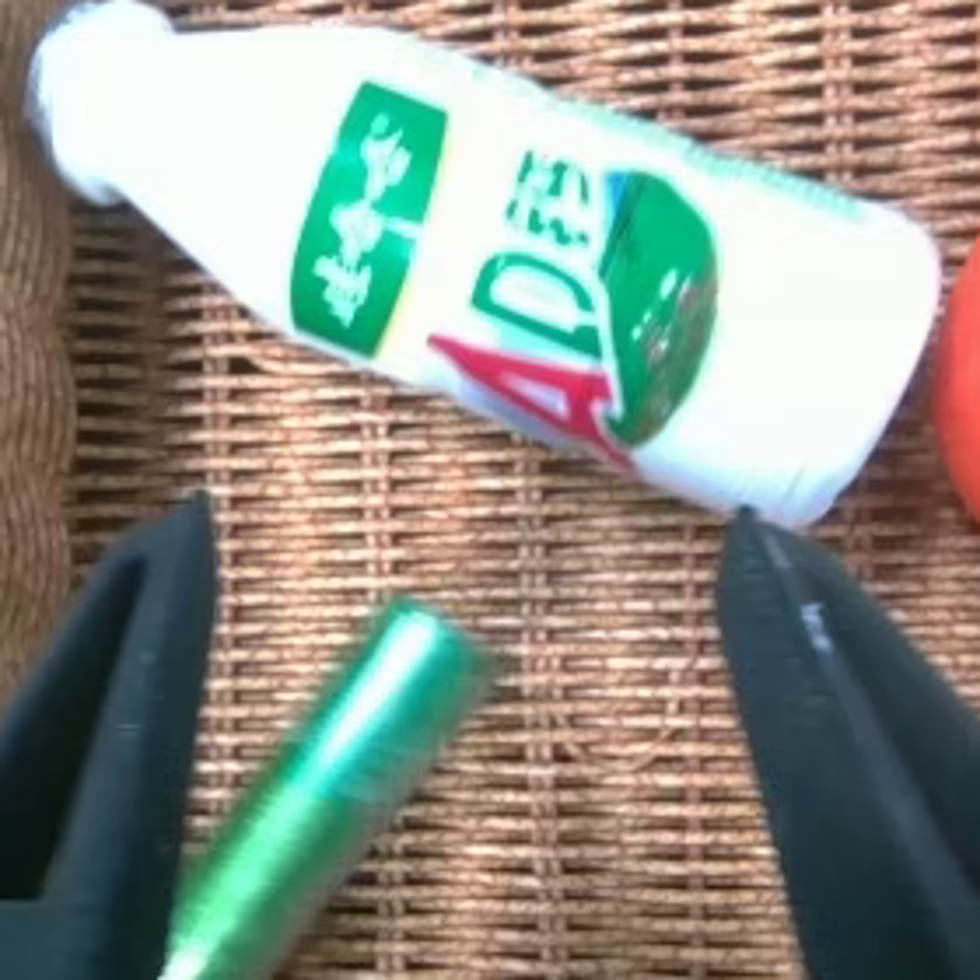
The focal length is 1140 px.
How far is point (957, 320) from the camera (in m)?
0.171
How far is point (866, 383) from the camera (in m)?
0.162
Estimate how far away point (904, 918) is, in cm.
8.4
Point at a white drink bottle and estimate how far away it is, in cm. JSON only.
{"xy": [649, 295], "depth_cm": 16.1}
